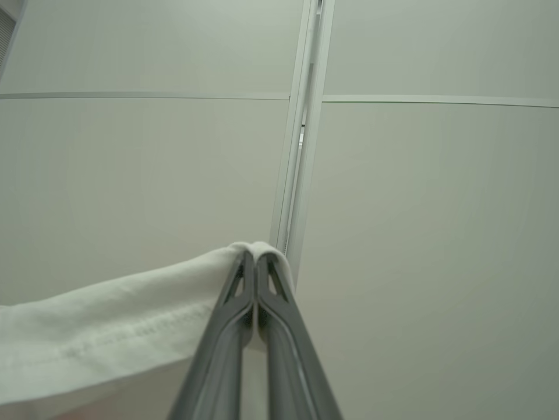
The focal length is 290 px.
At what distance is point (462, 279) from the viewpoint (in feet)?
1.874

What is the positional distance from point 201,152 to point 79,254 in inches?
16.55

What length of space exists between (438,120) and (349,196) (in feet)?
0.808

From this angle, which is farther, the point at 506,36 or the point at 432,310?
the point at 506,36

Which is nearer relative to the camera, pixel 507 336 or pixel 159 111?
pixel 507 336

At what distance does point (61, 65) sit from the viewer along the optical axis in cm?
76.5

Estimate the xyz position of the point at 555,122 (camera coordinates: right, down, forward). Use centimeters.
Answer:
(55.1, -17.3, 61.7)

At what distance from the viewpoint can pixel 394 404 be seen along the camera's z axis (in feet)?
1.769

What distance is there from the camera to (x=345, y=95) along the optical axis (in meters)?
0.701

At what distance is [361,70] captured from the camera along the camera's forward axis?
0.709 m

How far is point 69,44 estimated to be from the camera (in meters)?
0.778

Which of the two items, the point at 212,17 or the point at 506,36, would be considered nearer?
the point at 506,36

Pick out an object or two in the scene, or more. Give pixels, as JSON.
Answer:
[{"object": "garment", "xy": [101, 326]}]

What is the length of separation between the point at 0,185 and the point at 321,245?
2.812 feet

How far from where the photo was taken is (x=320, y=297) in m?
0.604

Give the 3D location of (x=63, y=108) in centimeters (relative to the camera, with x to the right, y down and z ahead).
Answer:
(-58.7, -27.9, 74.4)

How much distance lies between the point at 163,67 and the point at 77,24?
28.5 centimetres

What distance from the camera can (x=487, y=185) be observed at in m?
0.607
